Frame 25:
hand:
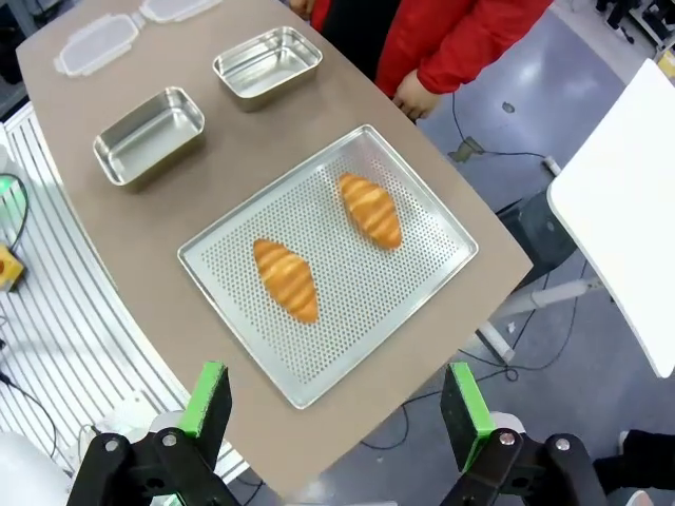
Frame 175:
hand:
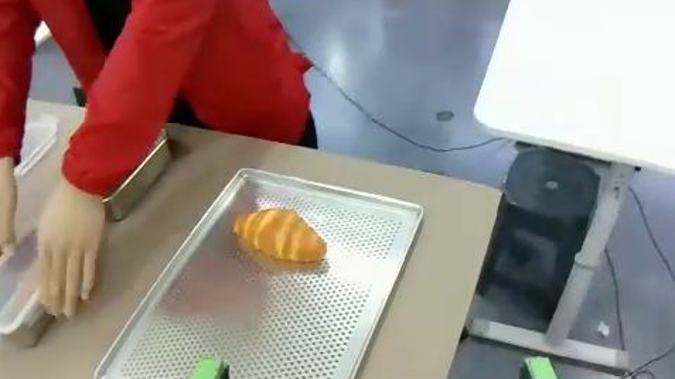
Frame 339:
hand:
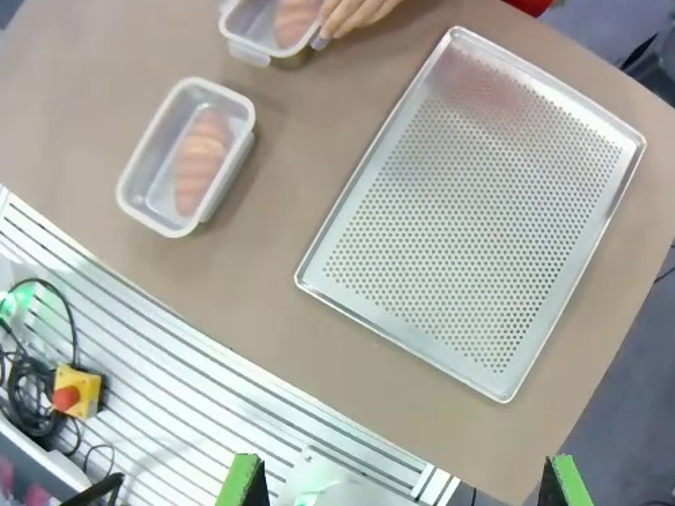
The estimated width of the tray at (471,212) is 31.2 cm.
